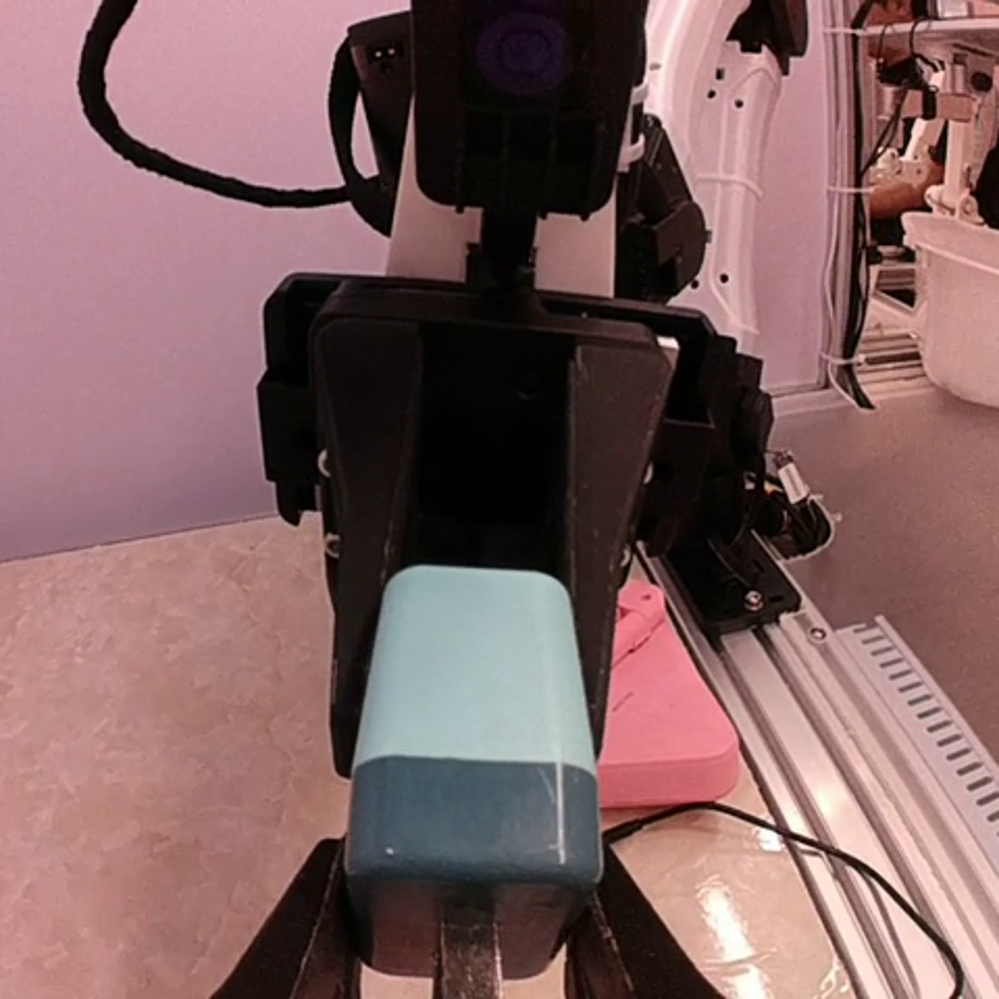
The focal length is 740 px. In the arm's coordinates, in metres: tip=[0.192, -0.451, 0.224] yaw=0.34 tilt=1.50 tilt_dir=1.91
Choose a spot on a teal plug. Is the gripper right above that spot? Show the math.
Teal plug: at (471, 719)
Going straight down, the gripper lands at: (458, 864)
Offset right in the picture: about 0.006 m
Offset up in the picture: about -0.002 m
Picture right, in the arm's axes = (cos(yaw), sin(yaw)) = (cos(0.34), sin(0.34)) = (0.943, 0.333)
Picture up, in the arm's axes = (-sin(yaw), cos(yaw)) = (-0.333, 0.943)
Move = offset right * picture right + offset up * picture up = 0.006 * (0.943, 0.333) + (-0.002) * (-0.333, 0.943) = (0.006, 0.000) m
Target = tip + move = (0.192, -0.451) + (0.006, 0.000) = (0.198, -0.451) m
Distance to move = sqrt(0.006^2 + 0.000^2) = 0.006 m
Lined up (within 0.02 m)? 0.006 < 0.02, so yes
